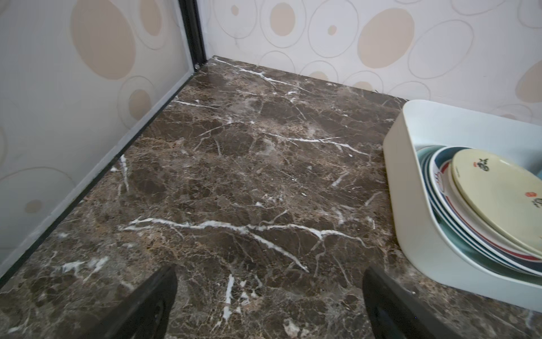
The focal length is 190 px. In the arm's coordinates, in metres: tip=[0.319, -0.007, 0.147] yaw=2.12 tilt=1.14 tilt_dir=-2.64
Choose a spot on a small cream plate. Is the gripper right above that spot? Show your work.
Small cream plate: pixel (478, 166)
Spot straight below the gripper: (255, 308)
Offset right in the image ~ 0.318 m
Offset up in the image ~ 0.151 m
Image right, in the arm's axes = (cos(yaw), sin(yaw)) = (cos(2.12), sin(2.12)) = (-0.522, 0.853)
Image up, in the arm's axes = (-sin(yaw), cos(yaw)) = (-0.853, -0.522)
Move = offset right * image right + offset up * image up = 0.318 * (-0.522, 0.853) + 0.151 * (-0.853, -0.522) = (-0.295, 0.192) m
New position = tip + move = (0.319, -0.007) + (-0.295, 0.192) = (0.024, 0.185) m
Length of the move = sqrt((-0.295)**2 + 0.192**2) = 0.352 m
Lined up (within 0.02 m)? 0.352 >= 0.02, so no
